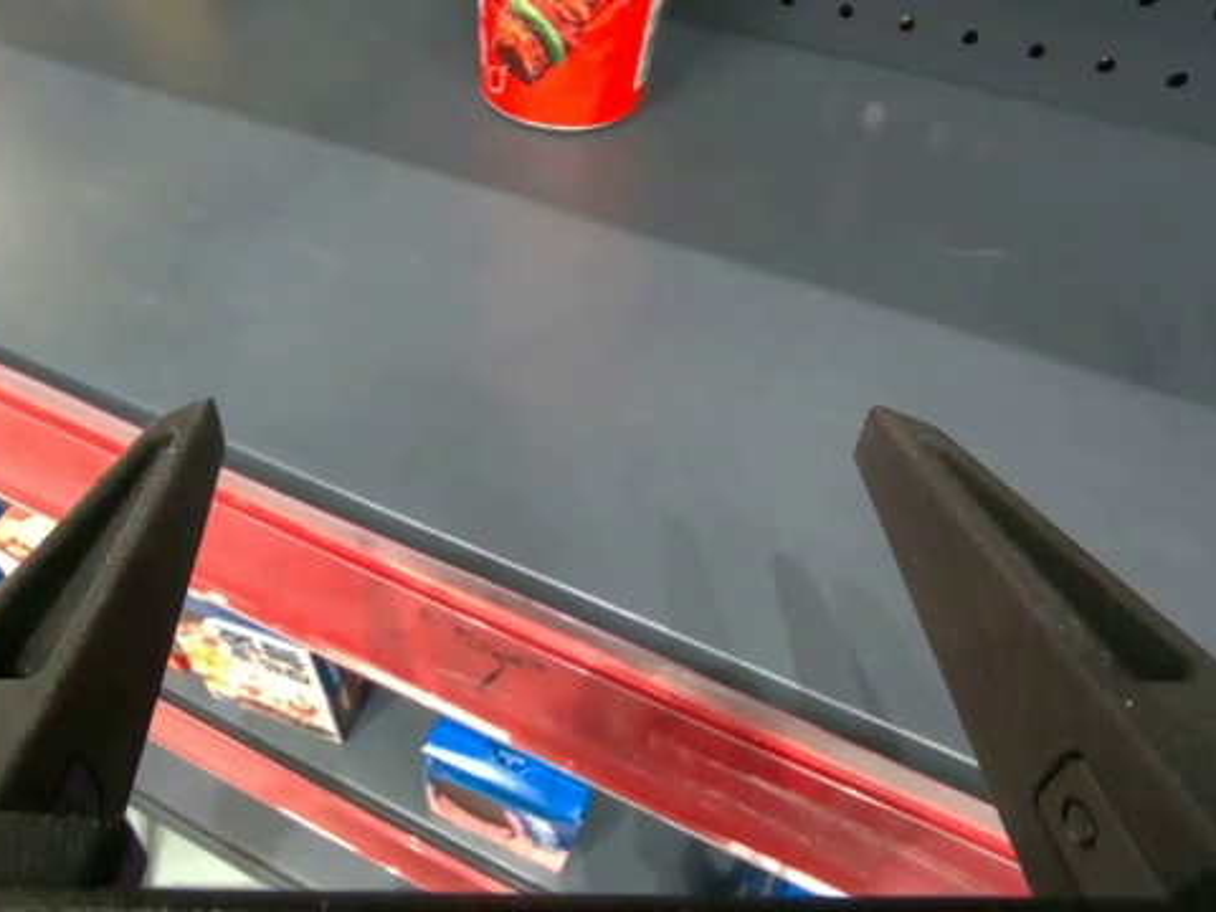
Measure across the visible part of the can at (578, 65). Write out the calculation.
Real span: about 5.6 cm
Opposite edges: (482, 65), (647, 65)
Span in pixels = 647 - 482 = 165 px
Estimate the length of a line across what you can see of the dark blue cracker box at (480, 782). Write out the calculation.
Real span: about 8.6 cm
Opposite edges: (425, 755), (579, 832)
Span in pixels = sqrt((579 - 425)^2 + (832 - 755)^2) = 172 px
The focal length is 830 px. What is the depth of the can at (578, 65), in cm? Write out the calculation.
Distance from the camera = focal length * real span / span in pixels = 830 * 5.6 / 165 = 28.2 cm
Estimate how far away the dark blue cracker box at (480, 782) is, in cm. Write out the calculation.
Distance from the camera = focal length * real span / span in pixels = 830 * 8.6 / 172 = 41.5 cm
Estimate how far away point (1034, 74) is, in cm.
32.8
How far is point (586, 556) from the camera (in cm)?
19.2
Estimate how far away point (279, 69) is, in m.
0.305
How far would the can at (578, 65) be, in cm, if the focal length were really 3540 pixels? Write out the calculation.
Distance from the camera = focal length * real span / span in pixels = 3540 * 5.6 / 165 = 120.1 cm
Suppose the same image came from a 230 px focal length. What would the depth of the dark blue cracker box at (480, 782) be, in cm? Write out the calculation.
Distance from the camera = focal length * real span / span in pixels = 230 * 8.6 / 172 = 11.5 cm
